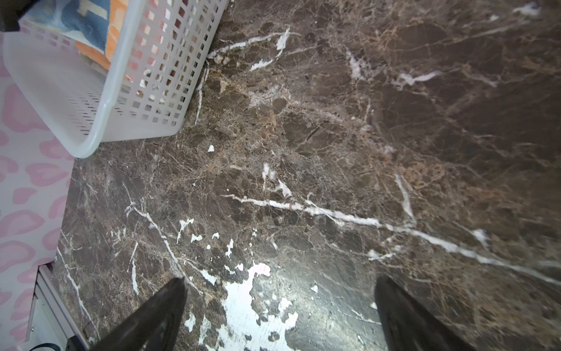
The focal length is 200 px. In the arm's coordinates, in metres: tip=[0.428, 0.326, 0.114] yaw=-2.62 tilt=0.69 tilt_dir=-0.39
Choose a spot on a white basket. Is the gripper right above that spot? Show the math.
White basket: pixel (184, 21)
Going straight down, the gripper lands at: (325, 240)
Offset right in the image ≈ -0.121 m
Offset up in the image ≈ 0.200 m
Image right, in the arm's axes = (cos(yaw), sin(yaw)) = (cos(-2.62), sin(-2.62)) = (-0.867, -0.498)
Image up, in the arm's axes = (-sin(yaw), cos(yaw)) = (0.498, -0.867)
Move = offset right × image right + offset up × image up = -0.121 × (-0.867, -0.498) + 0.200 × (0.498, -0.867) = (0.205, -0.113) m
Target = tip + move = (0.428, 0.326) + (0.205, -0.113) = (0.633, 0.213) m
Distance to move = √(0.205² + (-0.113)²) = 0.234 m
Lined up (within 0.02 m)? 0.234 ≥ 0.02, so no
